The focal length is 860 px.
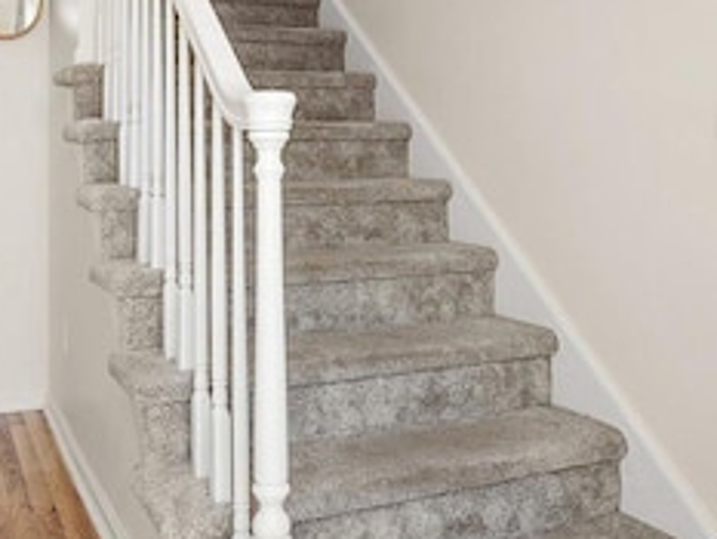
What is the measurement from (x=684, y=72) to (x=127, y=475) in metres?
1.60

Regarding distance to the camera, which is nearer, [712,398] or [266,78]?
[712,398]

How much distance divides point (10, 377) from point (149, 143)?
1.80 meters

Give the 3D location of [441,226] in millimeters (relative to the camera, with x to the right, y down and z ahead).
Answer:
(252, -152, 2730)

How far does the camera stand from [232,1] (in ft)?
10.9

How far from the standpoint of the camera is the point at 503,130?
8.25 feet

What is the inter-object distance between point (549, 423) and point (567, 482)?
147 mm

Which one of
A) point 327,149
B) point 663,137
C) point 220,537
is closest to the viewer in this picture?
point 220,537

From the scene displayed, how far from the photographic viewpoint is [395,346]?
7.16 ft

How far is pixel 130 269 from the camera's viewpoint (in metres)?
2.00

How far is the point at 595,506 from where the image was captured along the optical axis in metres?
2.17

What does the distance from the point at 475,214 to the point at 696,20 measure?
3.02 feet

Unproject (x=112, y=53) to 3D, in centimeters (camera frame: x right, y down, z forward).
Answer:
(-74, -65, 243)

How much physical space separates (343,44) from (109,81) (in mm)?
1136

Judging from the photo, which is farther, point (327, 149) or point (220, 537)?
point (327, 149)

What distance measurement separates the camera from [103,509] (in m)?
2.43

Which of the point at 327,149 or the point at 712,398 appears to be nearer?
the point at 712,398

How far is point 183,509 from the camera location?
167 cm

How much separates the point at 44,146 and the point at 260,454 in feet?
7.60

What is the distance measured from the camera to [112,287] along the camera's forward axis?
6.48 ft

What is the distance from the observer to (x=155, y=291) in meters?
1.97

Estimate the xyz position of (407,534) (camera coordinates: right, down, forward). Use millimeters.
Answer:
(95, 546, 1925)

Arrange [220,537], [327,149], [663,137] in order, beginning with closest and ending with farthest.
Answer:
1. [220,537]
2. [663,137]
3. [327,149]
